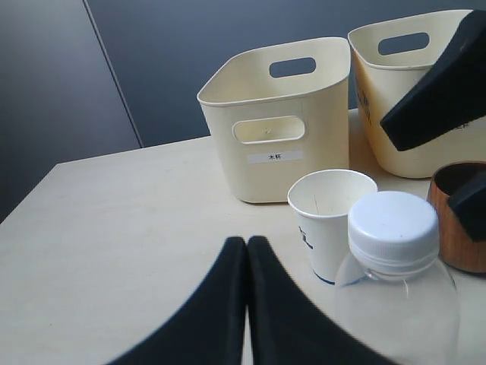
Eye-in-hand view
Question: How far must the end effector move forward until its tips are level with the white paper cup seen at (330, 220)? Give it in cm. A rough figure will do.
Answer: For the fingertips to be even with the white paper cup seen at (330, 220), the arm must advance 18 centimetres.

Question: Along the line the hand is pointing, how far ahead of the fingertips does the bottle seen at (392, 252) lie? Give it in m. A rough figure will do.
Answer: The gripper's remaining advance to be level with the bottle seen at (392, 252) is 0.05 metres.

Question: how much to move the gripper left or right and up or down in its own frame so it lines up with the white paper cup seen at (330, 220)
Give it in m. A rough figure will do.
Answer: In the gripper's frame, pointing the fingers straight at the white paper cup seen at (330, 220) calls for a shift of 0.07 metres to the right and 0.08 metres down.

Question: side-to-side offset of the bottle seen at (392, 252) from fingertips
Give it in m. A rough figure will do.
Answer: Measured sideways from the fingers, the position of the bottle seen at (392, 252) is 0.07 metres to the right.

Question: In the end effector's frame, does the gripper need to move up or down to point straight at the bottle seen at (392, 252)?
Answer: To aim directly at the bottle seen at (392, 252), the end effector must shift, in its own frame, down.

